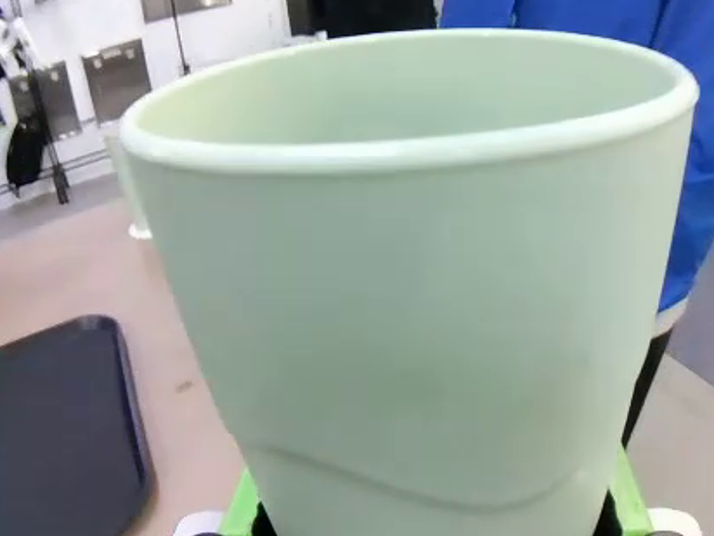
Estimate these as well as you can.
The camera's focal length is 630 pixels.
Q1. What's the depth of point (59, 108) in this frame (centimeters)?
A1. 363.8 cm from the camera.

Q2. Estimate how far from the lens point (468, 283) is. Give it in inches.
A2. Looks like 2.3 in.

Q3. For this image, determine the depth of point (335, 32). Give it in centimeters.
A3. Estimated at 224.2 cm.

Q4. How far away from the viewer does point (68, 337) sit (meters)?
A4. 0.663 m.

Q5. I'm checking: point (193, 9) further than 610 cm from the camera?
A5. No

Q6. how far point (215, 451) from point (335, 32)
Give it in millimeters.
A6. Approximately 2038 mm.

